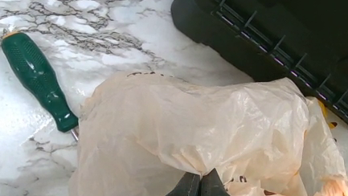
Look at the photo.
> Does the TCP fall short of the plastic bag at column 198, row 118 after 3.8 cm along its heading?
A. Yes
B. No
B.
